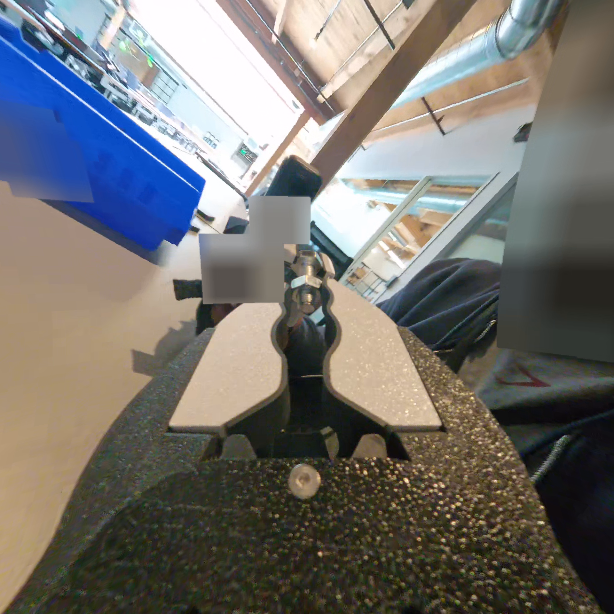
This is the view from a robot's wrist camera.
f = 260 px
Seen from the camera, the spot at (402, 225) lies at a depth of 12 ft.
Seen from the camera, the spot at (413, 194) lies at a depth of 10 ft.
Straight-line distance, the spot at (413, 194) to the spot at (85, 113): 11 ft.
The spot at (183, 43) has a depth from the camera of 15 ft.
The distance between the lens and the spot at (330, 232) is 14 ft.
